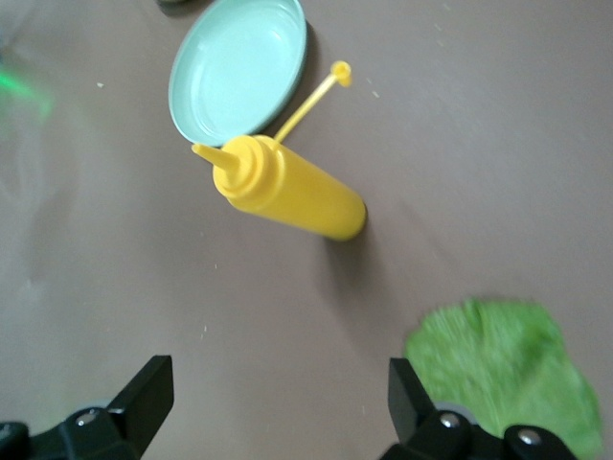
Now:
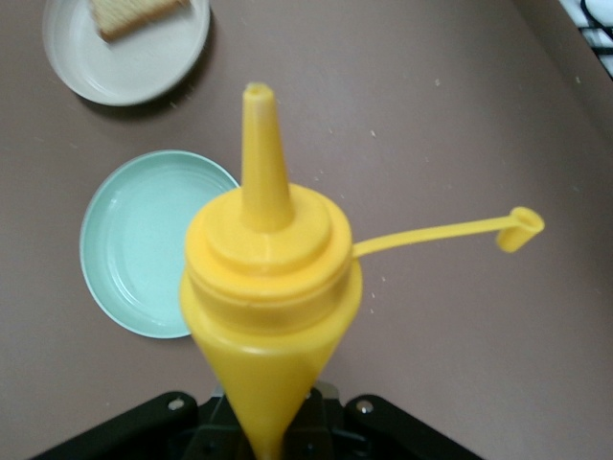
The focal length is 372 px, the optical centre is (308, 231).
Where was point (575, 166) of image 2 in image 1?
out of view
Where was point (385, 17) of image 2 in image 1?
out of view
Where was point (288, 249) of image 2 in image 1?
moved
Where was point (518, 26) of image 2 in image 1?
out of view
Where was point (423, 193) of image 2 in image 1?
out of view
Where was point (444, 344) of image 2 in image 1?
[544, 35]
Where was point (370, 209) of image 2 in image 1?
out of view
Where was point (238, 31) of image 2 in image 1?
out of view
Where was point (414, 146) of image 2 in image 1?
out of view
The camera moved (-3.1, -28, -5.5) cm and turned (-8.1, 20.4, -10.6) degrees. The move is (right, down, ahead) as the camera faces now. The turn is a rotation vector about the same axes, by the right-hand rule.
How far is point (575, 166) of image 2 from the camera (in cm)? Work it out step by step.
In image 1: out of view, so can't triangulate
Estimated depth ≈ 36.9 cm
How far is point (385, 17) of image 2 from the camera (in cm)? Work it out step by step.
In image 1: out of view, so can't triangulate
Estimated depth ≈ 41.4 cm
